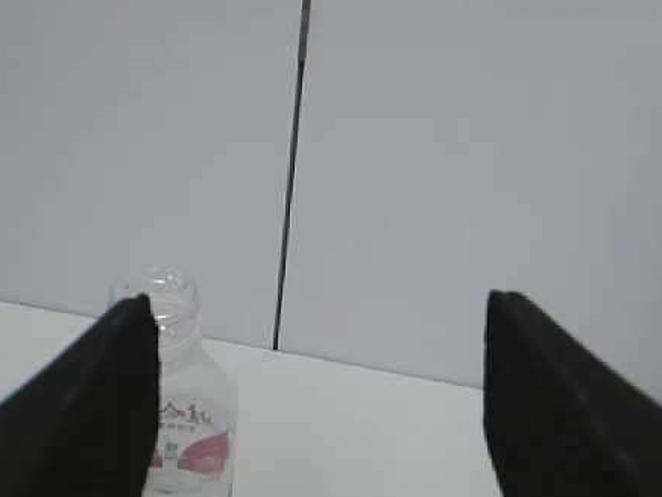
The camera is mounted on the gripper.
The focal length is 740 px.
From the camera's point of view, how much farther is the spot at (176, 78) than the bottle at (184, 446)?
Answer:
Roughly 8.1 inches
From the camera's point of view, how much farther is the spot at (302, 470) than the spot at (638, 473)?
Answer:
Roughly 16.0 inches
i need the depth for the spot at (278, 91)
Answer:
Roughly 18.4 inches
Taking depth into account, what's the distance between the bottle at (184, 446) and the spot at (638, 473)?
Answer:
Roughly 8.4 inches
